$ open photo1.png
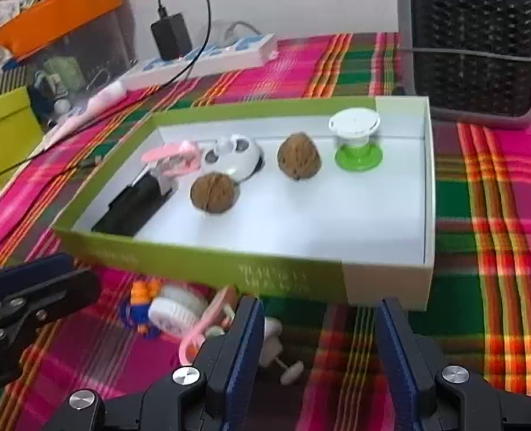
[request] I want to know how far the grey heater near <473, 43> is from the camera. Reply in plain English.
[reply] Roughly 19.4 cm.
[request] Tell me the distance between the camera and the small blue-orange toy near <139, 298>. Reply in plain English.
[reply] I'd say 17.6 cm.
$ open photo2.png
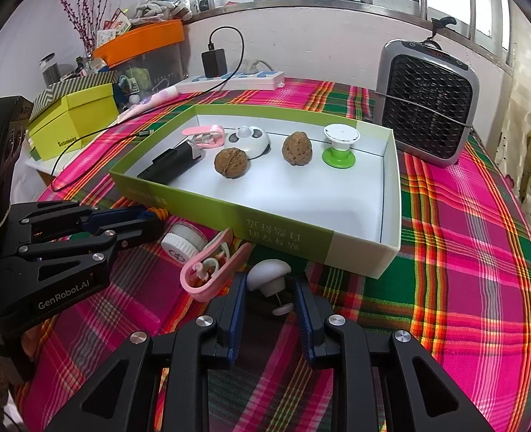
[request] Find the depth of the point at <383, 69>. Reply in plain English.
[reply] Maybe 16.7 cm.
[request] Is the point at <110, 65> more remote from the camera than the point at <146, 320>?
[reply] Yep.
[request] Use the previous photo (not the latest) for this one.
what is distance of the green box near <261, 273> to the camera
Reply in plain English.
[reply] It's about 16.4 cm away.
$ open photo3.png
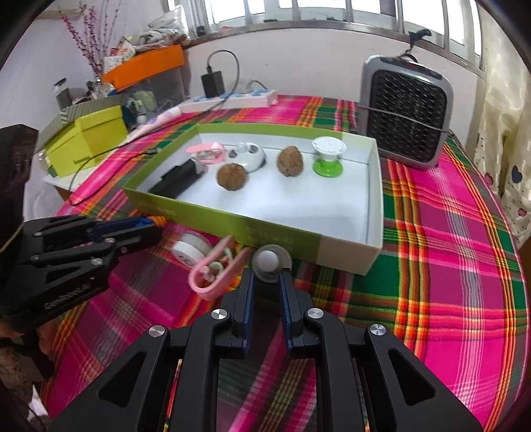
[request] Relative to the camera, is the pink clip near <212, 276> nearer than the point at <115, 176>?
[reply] Yep.
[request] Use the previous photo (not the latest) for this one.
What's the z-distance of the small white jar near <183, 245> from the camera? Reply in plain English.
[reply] Roughly 12.1 cm from the viewpoint.
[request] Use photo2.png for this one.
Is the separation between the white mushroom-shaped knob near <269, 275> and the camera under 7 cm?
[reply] Nope.
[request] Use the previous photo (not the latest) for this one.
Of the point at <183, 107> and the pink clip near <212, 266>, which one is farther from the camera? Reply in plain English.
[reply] The point at <183, 107> sits farther back.
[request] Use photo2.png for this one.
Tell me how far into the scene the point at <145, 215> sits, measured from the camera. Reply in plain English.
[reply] About 15.1 cm from the camera.
